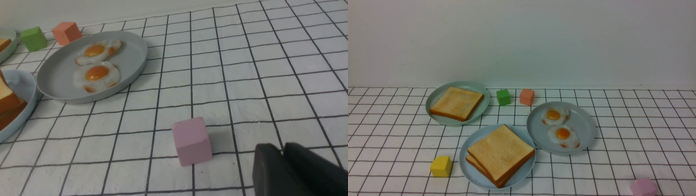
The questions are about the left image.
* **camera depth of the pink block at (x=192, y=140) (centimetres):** 24.3
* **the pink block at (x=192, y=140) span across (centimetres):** 3.4
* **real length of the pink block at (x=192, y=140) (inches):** 1.9
